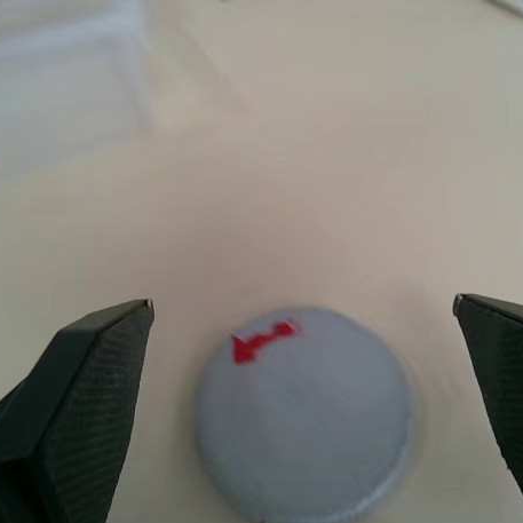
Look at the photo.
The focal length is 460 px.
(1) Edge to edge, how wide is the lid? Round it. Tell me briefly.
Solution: About 5 cm, judging by the image.
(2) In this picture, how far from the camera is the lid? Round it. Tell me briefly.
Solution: It's about 10 cm away.
